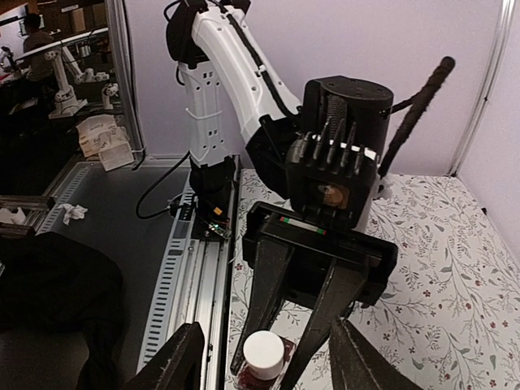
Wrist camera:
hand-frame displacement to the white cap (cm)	0.0 to the left / 0.4 down / 0.4 back
